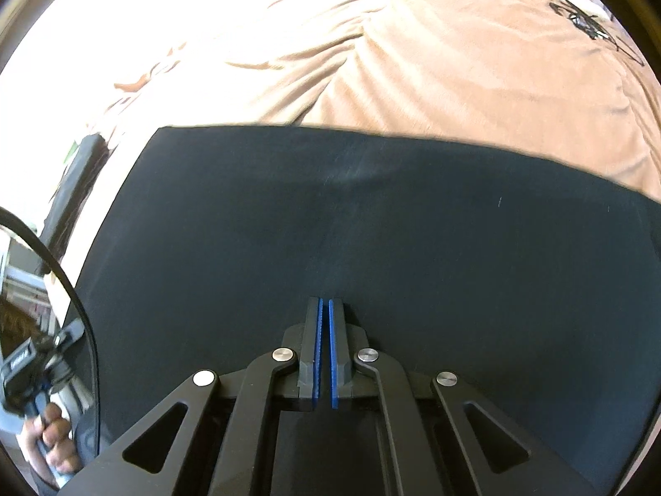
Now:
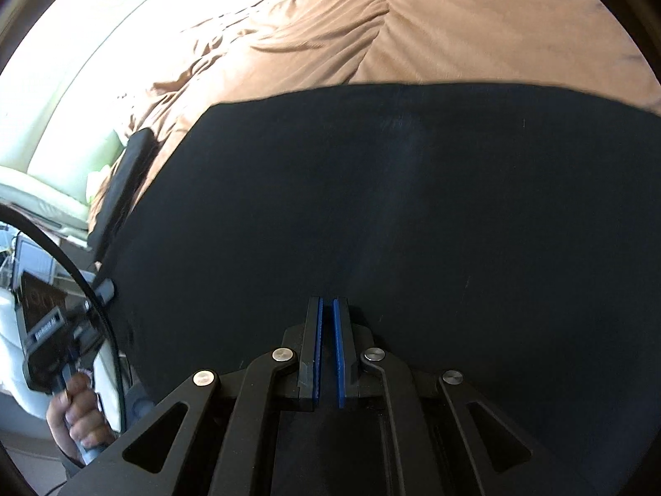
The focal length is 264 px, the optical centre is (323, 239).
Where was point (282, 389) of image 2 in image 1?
on the gripper
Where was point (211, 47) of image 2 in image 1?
[175, 49]
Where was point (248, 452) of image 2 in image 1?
on the gripper
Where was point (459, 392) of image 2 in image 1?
on the gripper
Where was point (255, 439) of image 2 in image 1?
on the gripper
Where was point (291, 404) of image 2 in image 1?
on the gripper
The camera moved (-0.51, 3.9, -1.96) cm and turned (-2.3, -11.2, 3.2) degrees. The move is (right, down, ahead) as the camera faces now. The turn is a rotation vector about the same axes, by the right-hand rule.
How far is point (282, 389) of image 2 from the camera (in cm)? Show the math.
Match in image 1: it moves with the camera, so can't triangulate
Estimated depth ≈ 6.8 cm
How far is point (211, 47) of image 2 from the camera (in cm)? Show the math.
Match in image 1: (175, 49)
Lens distortion: too large to triangulate
Estimated depth ≈ 50.2 cm
